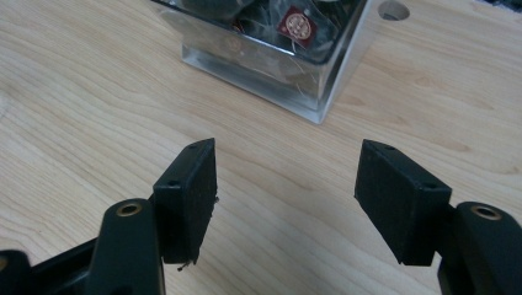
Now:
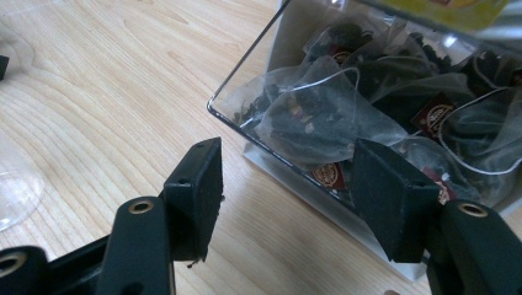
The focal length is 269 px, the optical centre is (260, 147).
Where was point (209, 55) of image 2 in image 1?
out of view
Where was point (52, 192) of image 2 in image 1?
[16, 103]
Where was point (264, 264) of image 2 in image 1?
[203, 127]
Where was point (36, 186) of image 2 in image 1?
[0, 101]
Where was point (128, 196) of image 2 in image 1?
[87, 99]
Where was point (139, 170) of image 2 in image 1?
[93, 80]
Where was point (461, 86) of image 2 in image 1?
out of view
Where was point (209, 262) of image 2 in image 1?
[160, 131]
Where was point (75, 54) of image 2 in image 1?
[11, 0]
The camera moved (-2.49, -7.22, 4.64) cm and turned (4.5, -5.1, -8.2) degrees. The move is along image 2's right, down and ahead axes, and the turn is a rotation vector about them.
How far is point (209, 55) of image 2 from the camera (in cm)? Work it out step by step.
Same point in image 1: out of view, so can't triangulate
Depth ≈ 28.4 cm
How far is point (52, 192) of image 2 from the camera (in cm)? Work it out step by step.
Same point in image 1: (16, 103)
Lens distortion: small
With the camera's turn undone = (16, 103) rotated by (-4.5, 5.1, 8.2) degrees = (66, 97)
Parallax in y = 97 - 192 = -95 px
Pixels from centre = 97 - 147 = -50 px
Depth = (focal length · move down - pixels from centre · move ahead) / parallax = (269 · (-7.22) - (-50) · 4.64) / (-95) = (-1942.18 - (-232)) / (-95) = -1710.18 / (-95) = 18.0 cm
